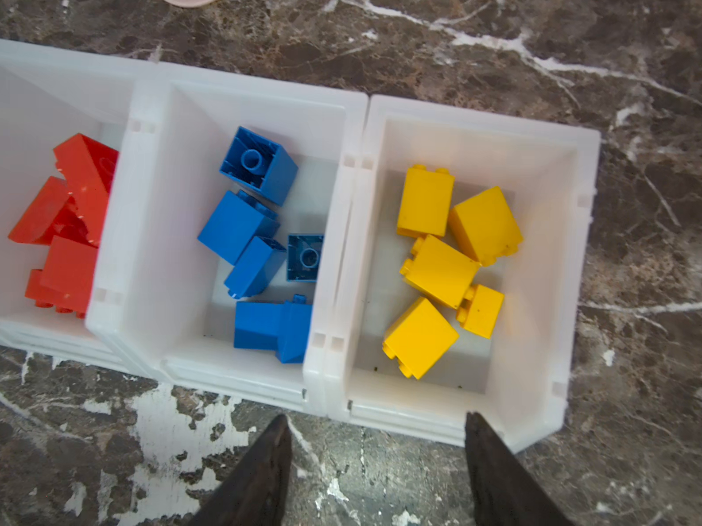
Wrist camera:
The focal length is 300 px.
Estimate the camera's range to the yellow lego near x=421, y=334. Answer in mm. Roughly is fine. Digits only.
194
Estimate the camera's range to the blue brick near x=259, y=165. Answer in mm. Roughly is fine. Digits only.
196
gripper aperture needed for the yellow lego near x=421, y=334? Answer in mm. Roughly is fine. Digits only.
39
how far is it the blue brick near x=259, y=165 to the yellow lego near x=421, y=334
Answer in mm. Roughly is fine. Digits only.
148
